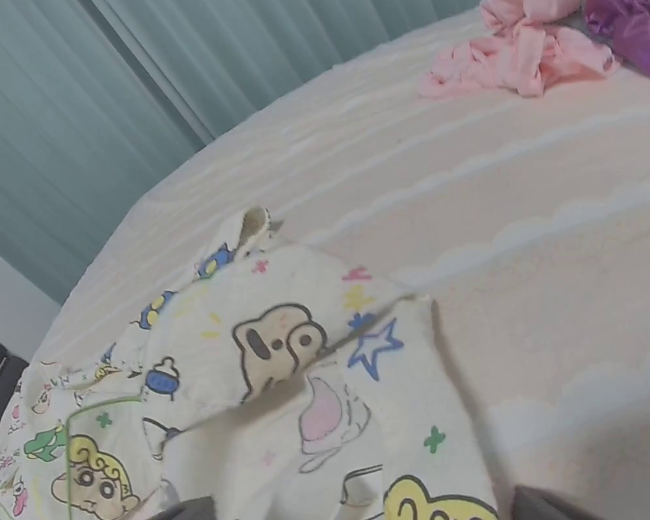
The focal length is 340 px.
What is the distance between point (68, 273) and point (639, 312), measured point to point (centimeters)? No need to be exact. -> 247 centimeters
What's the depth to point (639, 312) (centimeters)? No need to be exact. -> 8 centimeters
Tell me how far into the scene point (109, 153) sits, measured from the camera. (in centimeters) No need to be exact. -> 146 centimeters
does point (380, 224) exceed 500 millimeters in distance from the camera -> no
